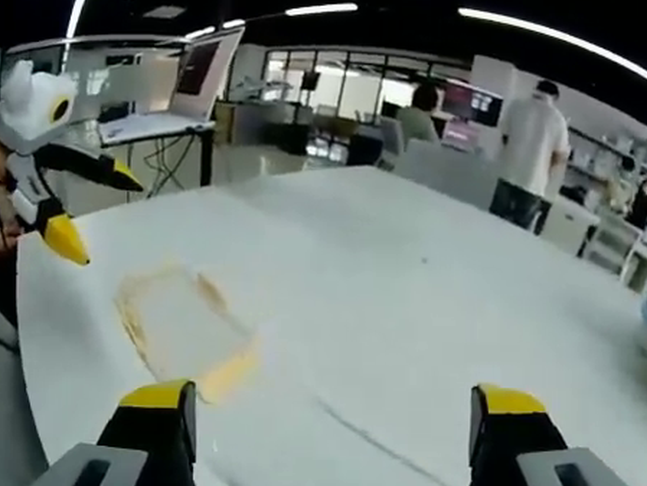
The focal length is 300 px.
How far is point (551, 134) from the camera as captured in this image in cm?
177.7

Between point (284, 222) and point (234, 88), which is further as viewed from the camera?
point (234, 88)

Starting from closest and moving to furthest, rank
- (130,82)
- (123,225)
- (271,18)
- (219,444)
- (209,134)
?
(219,444) < (123,225) < (209,134) < (130,82) < (271,18)

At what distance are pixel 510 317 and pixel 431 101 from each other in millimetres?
2437

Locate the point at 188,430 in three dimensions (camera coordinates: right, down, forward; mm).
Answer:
(-47, 64, 83)

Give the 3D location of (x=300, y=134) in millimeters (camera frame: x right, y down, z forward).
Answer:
(-387, -1812, 4894)

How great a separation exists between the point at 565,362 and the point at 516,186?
6.828ft

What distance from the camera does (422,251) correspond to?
570 millimetres

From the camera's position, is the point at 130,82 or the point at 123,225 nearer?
the point at 123,225

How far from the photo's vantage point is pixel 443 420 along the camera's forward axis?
0.783ft

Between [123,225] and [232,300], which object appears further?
[123,225]

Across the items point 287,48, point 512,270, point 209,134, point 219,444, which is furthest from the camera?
point 287,48

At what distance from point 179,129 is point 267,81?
571.8 centimetres

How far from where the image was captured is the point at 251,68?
532.9 cm

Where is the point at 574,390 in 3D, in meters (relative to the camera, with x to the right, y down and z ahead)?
(0.338, 0.195, 0.271)

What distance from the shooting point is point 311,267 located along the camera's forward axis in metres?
0.447

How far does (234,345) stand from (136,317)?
0.120 m

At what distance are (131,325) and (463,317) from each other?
0.422m

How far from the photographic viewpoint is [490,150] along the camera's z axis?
289.6 centimetres

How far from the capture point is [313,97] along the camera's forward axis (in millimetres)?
5261

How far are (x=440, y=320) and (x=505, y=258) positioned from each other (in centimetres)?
36.8

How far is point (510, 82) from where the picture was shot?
4.132 meters

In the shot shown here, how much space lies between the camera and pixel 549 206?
2.164 meters
